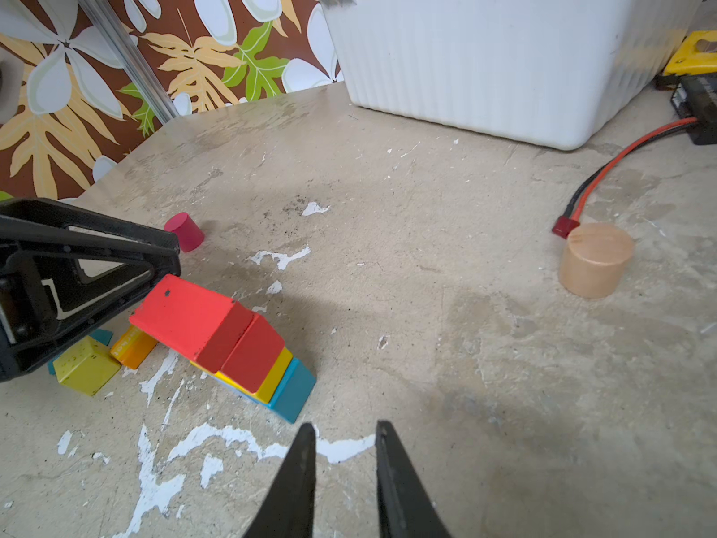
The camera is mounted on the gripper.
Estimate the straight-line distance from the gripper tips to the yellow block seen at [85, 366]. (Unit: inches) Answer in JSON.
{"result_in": 10.0}
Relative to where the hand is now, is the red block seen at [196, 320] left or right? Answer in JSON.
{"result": "left"}
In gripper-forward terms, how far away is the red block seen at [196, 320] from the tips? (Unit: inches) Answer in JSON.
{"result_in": 2.0}
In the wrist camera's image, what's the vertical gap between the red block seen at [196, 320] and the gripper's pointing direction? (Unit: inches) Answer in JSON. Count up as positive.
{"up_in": 0.2}
